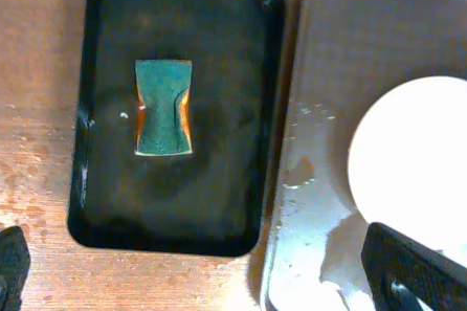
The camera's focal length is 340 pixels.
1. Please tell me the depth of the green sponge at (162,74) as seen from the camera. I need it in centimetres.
Around 33.1 cm.
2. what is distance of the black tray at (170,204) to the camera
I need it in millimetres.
Around 367 mm.
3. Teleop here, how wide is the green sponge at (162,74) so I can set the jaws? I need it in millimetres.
Around 47 mm.
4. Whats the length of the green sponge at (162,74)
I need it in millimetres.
Around 93 mm.
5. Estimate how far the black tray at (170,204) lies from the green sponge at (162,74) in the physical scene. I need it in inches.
Around 5.5 in.
